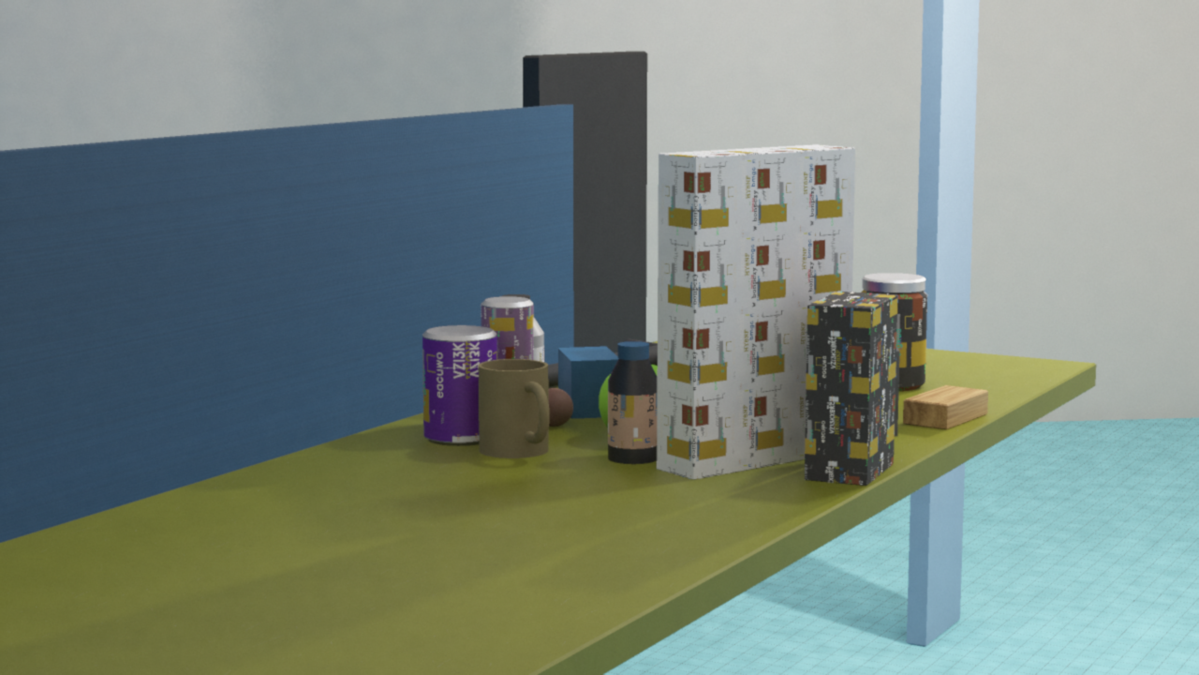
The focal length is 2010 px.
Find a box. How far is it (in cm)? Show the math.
Pixel: (744, 298)
Edge pixels: (755, 468), (756, 148)
Size in the image = sqrt((756 - 755)^2 + (468 - 148)^2) = 320 px
Physical size: about 29.9 cm
Distance = focal length * physical size / size in the image = 2010 * 29.9 / 320 = 187.8 cm
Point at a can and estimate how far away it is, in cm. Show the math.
Pixel: (454, 382)
Edge pixels: (459, 325), (459, 445)
Size in the image = 445 - 325 = 120 px
Physical size: about 11.8 cm
Distance = focal length * physical size / size in the image = 2010 * 11.8 / 120 = 197.7 cm
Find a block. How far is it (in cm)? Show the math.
Pixel: (584, 377)
Edge pixels: (588, 347), (588, 417)
Size in the image = 417 - 347 = 70 px
Physical size: about 7.8 cm
Distance = focal length * physical size / size in the image = 2010 * 7.8 / 70 = 224.0 cm
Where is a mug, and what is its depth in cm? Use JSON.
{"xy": [513, 408], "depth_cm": 192.1}
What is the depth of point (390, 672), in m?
1.31
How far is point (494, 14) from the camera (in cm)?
548.0
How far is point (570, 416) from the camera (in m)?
2.12
